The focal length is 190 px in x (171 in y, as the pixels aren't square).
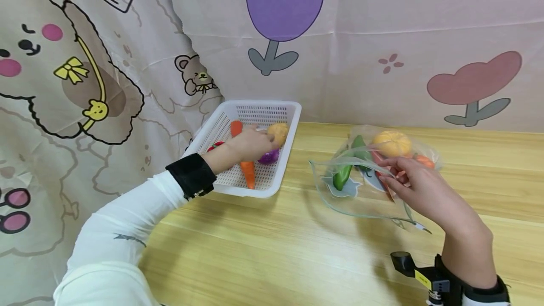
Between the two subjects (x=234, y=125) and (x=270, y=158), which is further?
(x=234, y=125)

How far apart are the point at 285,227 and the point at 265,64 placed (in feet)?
1.434

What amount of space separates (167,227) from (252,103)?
45.0cm

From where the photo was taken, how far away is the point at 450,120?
1.716ft

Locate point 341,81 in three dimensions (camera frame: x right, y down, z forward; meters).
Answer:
(0.181, -0.199, 0.484)

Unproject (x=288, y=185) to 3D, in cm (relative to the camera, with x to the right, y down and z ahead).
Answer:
(5.1, 9.5, 51.3)

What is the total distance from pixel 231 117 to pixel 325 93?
311 mm

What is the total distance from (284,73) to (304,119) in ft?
0.646

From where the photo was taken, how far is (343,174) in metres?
0.476

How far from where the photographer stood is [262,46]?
17.39 inches

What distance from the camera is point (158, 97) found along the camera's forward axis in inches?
19.68

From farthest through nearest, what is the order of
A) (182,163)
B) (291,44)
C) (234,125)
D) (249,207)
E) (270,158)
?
(234,125) > (270,158) > (249,207) > (291,44) > (182,163)

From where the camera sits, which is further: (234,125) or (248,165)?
(234,125)

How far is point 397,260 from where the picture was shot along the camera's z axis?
0.952 ft

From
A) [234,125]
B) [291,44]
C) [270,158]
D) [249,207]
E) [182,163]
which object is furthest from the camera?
[234,125]

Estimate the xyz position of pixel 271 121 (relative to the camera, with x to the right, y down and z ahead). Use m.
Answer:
(0.009, -0.116, 0.640)

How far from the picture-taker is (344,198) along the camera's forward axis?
433mm

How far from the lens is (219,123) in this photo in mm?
611

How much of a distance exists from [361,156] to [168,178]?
0.447 m

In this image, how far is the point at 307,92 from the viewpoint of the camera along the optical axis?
21.28 inches

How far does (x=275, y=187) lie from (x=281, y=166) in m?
0.055

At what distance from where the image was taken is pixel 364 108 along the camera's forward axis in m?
0.553
